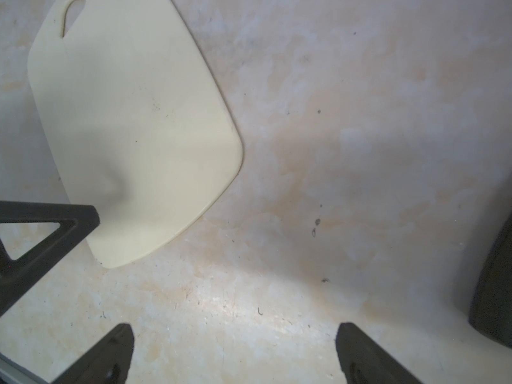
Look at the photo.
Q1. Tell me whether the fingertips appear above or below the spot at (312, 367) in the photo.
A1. above

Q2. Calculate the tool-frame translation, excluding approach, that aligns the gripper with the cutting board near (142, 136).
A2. 8.2 cm left and 4.8 cm up

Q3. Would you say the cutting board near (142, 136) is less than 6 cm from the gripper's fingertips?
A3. no

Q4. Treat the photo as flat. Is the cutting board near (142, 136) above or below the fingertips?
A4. above

